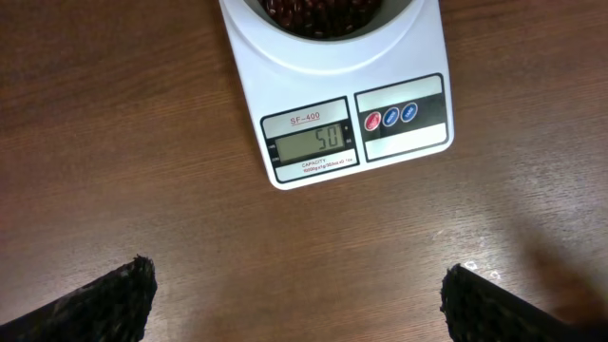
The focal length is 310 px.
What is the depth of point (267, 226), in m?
0.274
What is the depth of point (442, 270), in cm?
28.6
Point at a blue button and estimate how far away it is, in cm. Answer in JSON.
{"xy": [410, 109], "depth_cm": 23.8}
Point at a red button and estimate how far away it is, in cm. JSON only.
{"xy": [374, 118], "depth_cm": 23.9}
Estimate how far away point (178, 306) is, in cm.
28.7
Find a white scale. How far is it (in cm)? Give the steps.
Position in the image: (349, 94)
Endpoints: (246, 96), (444, 49)
Apparent size = sqrt((444 - 246)^2 + (96 - 49)^2) = 204 px
True size ≈ 15.1 cm
Depth = focal length * true size / apparent size = 310 * 15.1 / 204 = 22.9 cm
